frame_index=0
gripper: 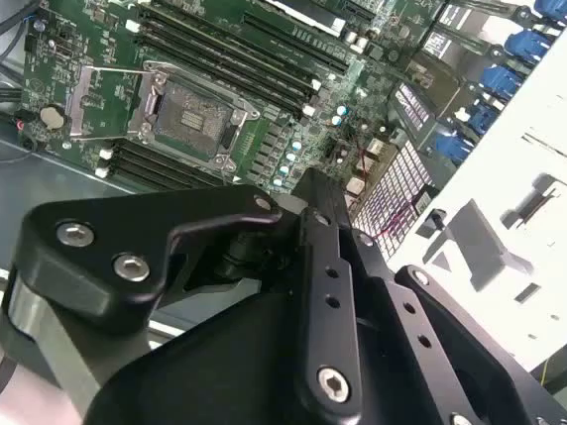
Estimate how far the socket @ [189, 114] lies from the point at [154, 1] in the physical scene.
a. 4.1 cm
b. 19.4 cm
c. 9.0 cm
c. 9.0 cm

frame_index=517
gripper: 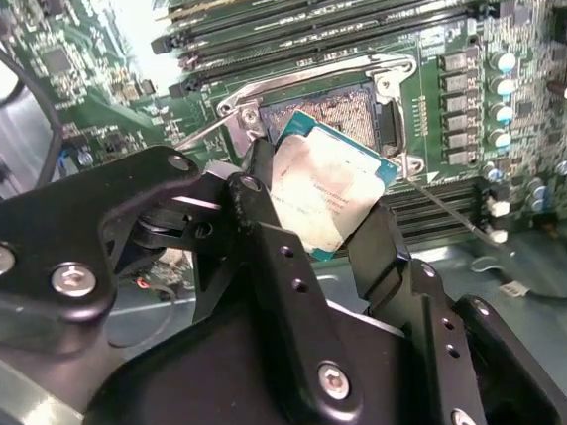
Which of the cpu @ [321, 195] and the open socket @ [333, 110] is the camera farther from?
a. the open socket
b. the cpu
a. the open socket

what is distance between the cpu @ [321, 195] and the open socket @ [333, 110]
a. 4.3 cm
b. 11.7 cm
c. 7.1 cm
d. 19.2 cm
c. 7.1 cm

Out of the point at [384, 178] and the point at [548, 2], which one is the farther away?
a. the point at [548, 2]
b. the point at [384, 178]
a. the point at [548, 2]

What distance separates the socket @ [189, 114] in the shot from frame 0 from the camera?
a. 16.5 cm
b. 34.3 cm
b. 34.3 cm

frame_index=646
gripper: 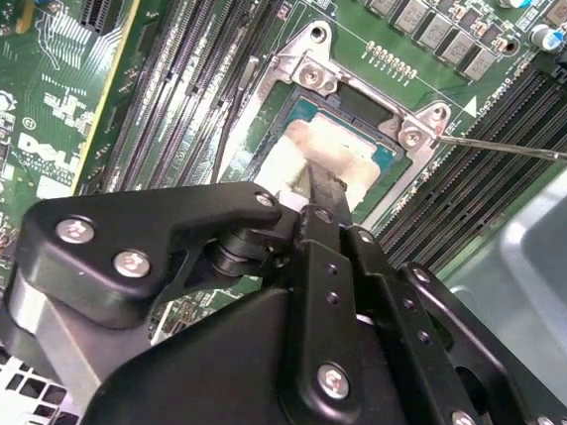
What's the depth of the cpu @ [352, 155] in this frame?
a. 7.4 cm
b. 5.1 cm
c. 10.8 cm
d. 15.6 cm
d. 15.6 cm

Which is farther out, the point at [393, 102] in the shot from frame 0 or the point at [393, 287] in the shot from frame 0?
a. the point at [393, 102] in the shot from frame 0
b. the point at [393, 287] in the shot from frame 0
a. the point at [393, 102] in the shot from frame 0

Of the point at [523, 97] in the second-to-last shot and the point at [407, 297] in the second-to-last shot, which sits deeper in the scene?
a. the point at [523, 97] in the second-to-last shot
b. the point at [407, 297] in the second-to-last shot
a. the point at [523, 97] in the second-to-last shot

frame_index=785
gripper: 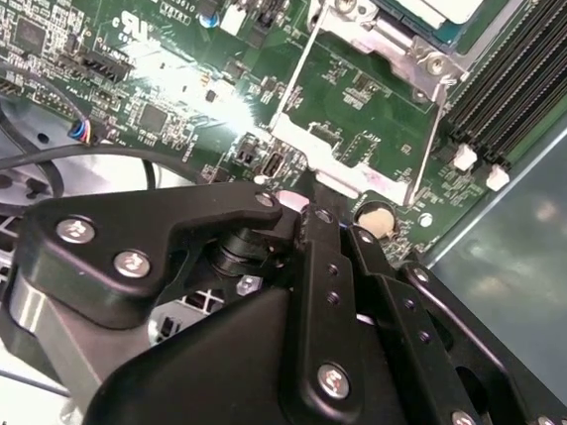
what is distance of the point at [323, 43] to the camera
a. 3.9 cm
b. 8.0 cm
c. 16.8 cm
c. 16.8 cm

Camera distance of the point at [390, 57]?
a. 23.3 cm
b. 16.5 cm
b. 16.5 cm

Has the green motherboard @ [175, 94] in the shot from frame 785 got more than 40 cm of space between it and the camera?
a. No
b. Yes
a. No

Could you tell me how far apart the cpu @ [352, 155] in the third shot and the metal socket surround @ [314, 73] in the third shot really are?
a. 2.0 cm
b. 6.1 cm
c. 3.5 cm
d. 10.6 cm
c. 3.5 cm

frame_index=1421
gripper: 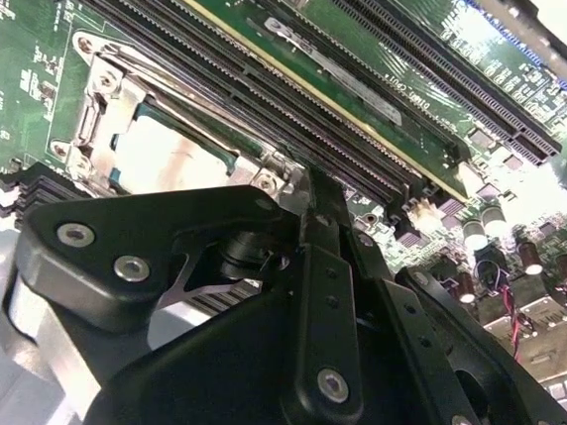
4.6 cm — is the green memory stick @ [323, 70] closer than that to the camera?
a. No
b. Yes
a. No

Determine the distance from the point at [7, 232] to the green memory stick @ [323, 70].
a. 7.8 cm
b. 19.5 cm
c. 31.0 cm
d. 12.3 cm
b. 19.5 cm

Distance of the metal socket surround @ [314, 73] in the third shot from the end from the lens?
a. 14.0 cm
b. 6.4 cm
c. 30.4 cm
a. 14.0 cm

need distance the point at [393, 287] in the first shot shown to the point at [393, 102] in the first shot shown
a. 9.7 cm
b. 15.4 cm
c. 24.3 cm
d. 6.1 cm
c. 24.3 cm

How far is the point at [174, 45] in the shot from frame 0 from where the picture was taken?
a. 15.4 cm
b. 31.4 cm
b. 31.4 cm

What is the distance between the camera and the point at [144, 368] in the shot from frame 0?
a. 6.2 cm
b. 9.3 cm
a. 6.2 cm

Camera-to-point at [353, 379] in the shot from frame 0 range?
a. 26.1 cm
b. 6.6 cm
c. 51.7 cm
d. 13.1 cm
b. 6.6 cm

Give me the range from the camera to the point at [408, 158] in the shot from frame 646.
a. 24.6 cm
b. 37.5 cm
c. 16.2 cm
c. 16.2 cm

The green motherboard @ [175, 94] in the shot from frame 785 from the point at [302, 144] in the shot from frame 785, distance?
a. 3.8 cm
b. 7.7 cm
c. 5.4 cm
b. 7.7 cm

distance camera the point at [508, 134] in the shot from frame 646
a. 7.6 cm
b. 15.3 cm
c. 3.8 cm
b. 15.3 cm

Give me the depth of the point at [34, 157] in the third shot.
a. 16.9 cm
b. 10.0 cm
a. 16.9 cm

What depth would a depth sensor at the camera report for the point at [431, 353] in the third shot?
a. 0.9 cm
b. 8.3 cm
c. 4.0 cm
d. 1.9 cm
b. 8.3 cm

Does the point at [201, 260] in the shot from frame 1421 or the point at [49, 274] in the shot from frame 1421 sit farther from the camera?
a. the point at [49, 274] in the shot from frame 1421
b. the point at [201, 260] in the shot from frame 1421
b. the point at [201, 260] in the shot from frame 1421

